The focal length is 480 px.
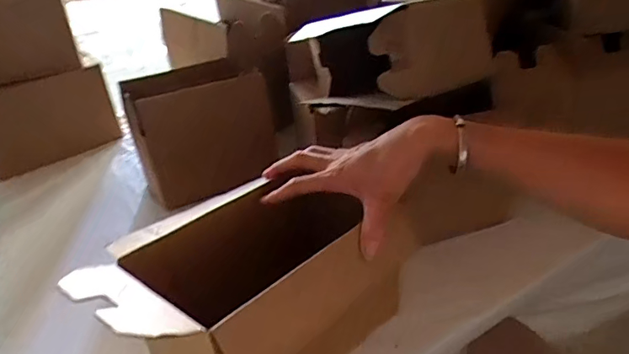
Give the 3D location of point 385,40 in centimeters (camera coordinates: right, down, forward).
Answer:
(7.9, -15.2, 53.1)

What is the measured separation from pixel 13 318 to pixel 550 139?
0.676 meters

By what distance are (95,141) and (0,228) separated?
257 millimetres

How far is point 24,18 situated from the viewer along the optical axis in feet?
2.678

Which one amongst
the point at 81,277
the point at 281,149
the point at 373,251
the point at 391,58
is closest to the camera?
the point at 81,277

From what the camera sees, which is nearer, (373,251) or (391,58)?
(373,251)

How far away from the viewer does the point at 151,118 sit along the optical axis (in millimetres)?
705

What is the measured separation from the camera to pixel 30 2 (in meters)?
0.806

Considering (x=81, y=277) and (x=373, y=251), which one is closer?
(x=81, y=277)

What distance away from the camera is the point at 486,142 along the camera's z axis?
1.444 ft

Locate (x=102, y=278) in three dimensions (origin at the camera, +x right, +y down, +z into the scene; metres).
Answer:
(-0.176, 0.084, 0.407)

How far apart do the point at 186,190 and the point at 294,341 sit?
0.430 m

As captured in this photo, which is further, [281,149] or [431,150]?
[281,149]

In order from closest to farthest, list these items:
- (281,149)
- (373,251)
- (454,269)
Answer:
(373,251)
(454,269)
(281,149)

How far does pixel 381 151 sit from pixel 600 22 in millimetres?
423

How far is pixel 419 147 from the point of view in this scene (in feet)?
1.459

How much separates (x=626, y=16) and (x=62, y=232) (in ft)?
2.885

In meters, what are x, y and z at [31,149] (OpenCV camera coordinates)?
(-0.545, -0.053, 0.940)

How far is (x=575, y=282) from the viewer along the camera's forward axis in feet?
2.848

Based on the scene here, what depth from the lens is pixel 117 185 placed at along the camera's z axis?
0.857 m

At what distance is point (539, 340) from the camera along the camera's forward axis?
29.61 inches

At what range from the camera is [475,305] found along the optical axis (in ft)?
1.982

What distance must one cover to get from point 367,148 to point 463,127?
93 millimetres
